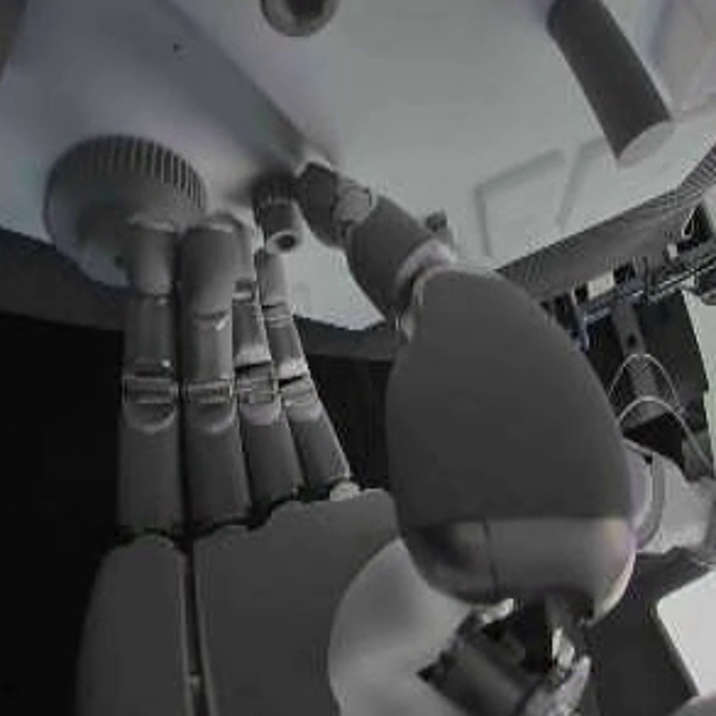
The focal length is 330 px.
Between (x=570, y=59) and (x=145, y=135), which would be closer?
(x=570, y=59)

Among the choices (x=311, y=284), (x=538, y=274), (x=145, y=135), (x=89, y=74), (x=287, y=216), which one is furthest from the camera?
(x=538, y=274)

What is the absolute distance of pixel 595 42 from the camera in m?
0.050

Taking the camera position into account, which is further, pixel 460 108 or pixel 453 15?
pixel 460 108

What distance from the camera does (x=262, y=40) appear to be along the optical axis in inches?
2.25

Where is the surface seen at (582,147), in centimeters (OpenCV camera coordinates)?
(12.0, -8.5, 13.5)

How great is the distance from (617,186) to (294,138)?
0.798 feet

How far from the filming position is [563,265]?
1.298 feet

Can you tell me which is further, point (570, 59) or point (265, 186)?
point (265, 186)

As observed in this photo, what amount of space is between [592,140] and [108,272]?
22.7 centimetres

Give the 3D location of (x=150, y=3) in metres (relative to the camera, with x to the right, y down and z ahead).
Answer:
(-0.047, -0.061, 0.046)

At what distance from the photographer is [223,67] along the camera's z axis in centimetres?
6.8

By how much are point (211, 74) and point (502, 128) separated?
0.354ft

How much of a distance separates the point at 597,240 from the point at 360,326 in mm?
305

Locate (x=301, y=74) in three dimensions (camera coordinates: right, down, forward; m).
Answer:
(-0.014, -0.056, 0.068)

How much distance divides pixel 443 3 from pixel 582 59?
0.036 metres

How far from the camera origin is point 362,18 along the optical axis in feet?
0.196

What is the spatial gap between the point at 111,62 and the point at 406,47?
7.8cm

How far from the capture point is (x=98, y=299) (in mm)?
164

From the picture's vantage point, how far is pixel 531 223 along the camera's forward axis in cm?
21.0

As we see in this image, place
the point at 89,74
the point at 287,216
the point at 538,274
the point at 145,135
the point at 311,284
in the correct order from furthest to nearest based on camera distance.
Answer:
the point at 538,274 > the point at 311,284 > the point at 287,216 > the point at 145,135 > the point at 89,74

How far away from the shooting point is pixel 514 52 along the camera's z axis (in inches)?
2.96

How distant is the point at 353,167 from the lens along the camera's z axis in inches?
4.45
